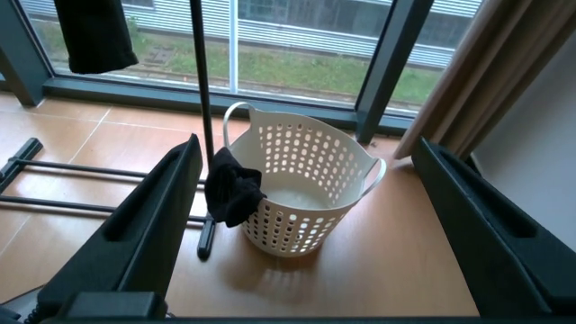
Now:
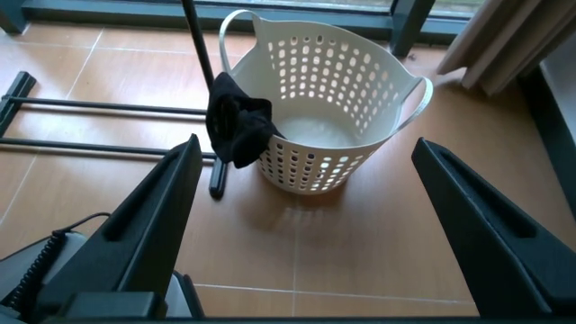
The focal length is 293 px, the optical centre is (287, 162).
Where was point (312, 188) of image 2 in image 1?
[292, 249]
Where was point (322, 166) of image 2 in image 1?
[302, 227]
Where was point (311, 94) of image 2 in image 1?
[291, 169]
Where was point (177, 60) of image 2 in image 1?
[175, 136]
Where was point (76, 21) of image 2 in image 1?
[88, 99]
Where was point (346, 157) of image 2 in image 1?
[322, 219]
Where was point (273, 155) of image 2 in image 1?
[260, 216]
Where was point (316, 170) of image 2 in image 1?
[296, 231]
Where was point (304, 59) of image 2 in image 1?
[287, 141]
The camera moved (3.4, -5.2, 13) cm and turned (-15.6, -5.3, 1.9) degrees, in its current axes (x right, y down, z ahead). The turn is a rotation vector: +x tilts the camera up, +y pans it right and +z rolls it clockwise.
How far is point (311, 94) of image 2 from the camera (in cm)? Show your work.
In image 1: (291, 169)
Lens distortion: small
Without the rotation = (291, 169) rotated by (15.6, 5.3, -1.9) degrees = (318, 87)
Parallax in x = 318 - 311 = 7 px, too small to triangulate
Depth ≈ 89.9 cm
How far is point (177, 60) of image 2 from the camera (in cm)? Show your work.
In image 1: (175, 136)
Lens distortion: small
Without the rotation = (175, 136) rotated by (15.6, 5.3, -1.9) degrees = (197, 57)
Parallax in x = 197 - 177 = 20 px
Pixels from centre = 197 - 287 = -90 px
Depth = (focal length * move right - pixels from centre * move ahead) / parallax = (293 * 3.4 - (-90) * 13) / 20 = (996.2 - (-1170)) / 20 = 2166.2 / 20 = 108.3 cm
